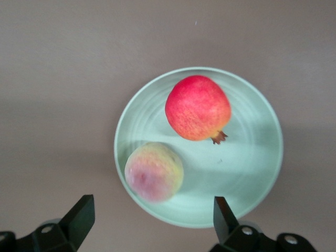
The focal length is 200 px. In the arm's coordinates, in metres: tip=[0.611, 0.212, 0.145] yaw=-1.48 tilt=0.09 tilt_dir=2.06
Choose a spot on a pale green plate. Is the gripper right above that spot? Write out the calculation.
Pale green plate: pixel (252, 174)
Spot straight below the gripper: (164, 166)
Error right in the picture ≈ 0.121 m
Error up in the picture ≈ -0.029 m
Picture right, in the arm's axes = (cos(yaw), sin(yaw)) = (cos(-1.48), sin(-1.48)) = (0.091, -0.996)
Picture up, in the arm's axes = (-sin(yaw), cos(yaw)) = (0.996, 0.091)
Move = error right * picture right + error up * picture up = 0.121 * (0.091, -0.996) + (-0.029) * (0.996, 0.091) = (-0.018, -0.123) m
New position = tip + move = (0.611, 0.212) + (-0.018, -0.123) = (0.593, 0.089) m
Length of the move = sqrt((-0.018)^2 + (-0.123)^2) = 0.124 m
Lined up (within 0.02 m)? 0.124 >= 0.02, so no
